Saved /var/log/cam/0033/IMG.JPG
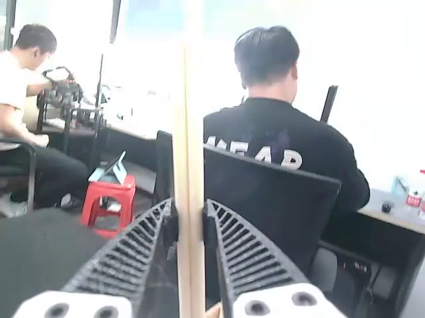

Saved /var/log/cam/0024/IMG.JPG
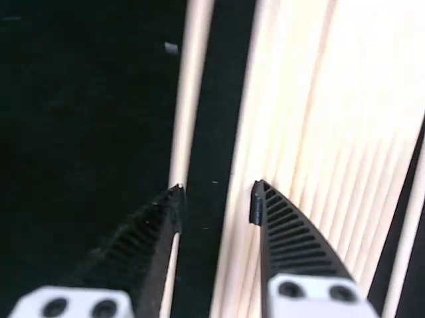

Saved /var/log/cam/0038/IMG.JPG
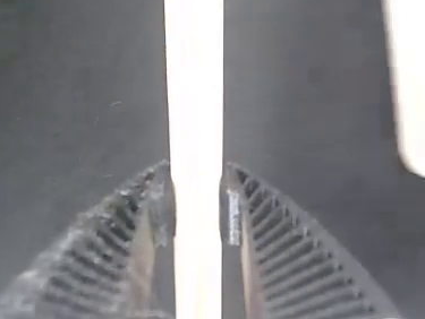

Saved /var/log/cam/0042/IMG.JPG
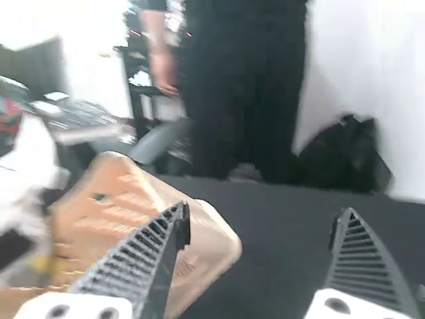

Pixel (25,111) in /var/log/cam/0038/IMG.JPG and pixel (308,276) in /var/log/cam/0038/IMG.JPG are twelve centimetres apart.
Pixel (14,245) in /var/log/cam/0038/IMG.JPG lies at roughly nineteen centimetres from the camera.
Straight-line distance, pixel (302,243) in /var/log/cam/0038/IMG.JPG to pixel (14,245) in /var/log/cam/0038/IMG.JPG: thirteen centimetres.
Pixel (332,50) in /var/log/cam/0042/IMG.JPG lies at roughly one hundred two centimetres from the camera.
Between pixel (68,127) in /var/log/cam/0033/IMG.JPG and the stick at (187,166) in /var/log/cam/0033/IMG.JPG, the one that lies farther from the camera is pixel (68,127) in /var/log/cam/0033/IMG.JPG.
